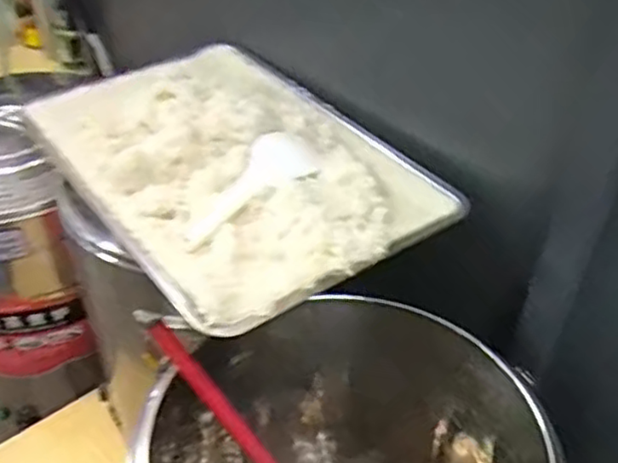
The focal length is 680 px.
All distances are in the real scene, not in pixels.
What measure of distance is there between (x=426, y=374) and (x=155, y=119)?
1.893 ft

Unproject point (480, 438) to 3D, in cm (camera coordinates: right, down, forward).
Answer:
(27.5, 33.3, 109.3)

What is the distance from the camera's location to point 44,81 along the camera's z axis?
5.529 ft

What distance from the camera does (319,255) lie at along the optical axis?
774 millimetres

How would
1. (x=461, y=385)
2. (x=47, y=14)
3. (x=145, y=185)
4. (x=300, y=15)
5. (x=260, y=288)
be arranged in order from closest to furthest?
(x=260, y=288) < (x=145, y=185) < (x=461, y=385) < (x=300, y=15) < (x=47, y=14)

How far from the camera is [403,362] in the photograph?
1080mm

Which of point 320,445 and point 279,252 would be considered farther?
point 320,445

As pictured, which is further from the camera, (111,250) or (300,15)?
(300,15)

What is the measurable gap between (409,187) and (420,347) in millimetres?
301

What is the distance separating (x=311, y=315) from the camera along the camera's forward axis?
1.001m

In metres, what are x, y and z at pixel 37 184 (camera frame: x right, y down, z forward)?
(-0.498, -0.086, 1.234)

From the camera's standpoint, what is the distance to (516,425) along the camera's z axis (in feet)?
3.570

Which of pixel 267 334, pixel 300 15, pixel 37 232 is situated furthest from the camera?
pixel 300 15

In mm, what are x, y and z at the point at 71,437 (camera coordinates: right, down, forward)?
(-452, 392, 1268)

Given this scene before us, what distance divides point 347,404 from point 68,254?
58.8cm

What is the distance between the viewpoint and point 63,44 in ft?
5.904

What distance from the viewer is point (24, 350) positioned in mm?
1405

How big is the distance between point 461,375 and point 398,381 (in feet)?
0.330

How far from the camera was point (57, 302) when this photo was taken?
4.334 ft

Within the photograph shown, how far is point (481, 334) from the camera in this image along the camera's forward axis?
3.469 ft

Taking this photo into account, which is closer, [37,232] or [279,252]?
[279,252]

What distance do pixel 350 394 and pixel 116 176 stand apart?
508 millimetres

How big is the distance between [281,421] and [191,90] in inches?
21.01
